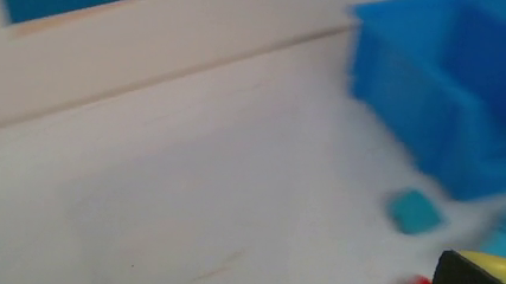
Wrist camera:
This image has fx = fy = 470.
**Question:** Camera's-eye view: which sideways move, right or left, would risk hitting the small teal brick at (415, 215)?
**Answer:** right

**Question:** Is the small teal brick at (415, 215) inside a full-height crop that spans from the image's right edge to the gripper?
**Answer:** yes

